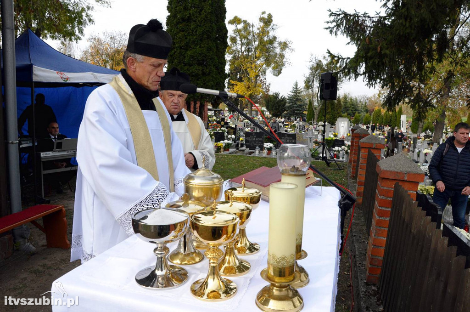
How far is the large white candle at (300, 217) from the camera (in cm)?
117.9
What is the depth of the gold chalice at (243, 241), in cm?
147.3
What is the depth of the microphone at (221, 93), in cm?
184.6
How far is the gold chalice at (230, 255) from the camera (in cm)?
127.4
